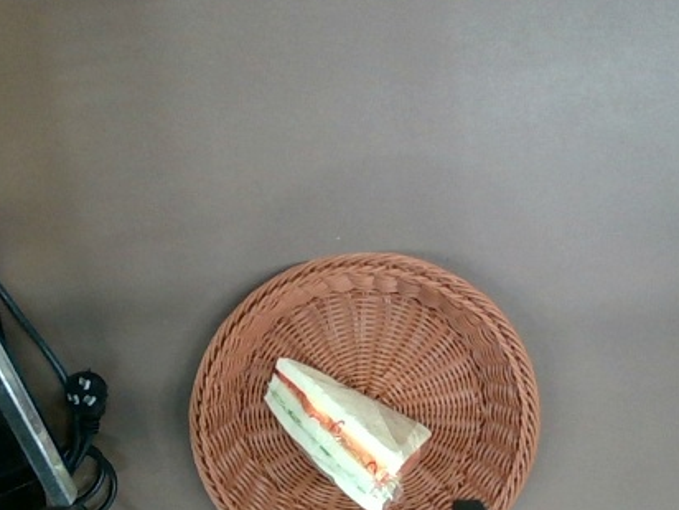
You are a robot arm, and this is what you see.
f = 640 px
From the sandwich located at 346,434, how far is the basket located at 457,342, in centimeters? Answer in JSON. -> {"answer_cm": 13.6}
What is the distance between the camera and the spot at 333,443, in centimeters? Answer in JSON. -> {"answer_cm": 49.2}
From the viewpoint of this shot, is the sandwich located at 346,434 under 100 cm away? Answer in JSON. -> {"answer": true}
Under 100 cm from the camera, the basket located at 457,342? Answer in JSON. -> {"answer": true}
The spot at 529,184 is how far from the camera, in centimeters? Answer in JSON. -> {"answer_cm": 55.6}
